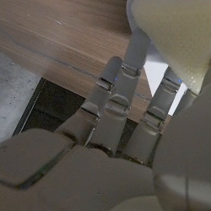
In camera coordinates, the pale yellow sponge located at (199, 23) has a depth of 0.084 m.
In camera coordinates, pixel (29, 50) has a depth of 0.304 m.
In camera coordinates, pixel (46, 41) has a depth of 0.240 m.
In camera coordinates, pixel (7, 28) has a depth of 0.272 m.
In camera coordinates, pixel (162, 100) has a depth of 0.118 m.
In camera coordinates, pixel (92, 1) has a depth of 0.134 m.
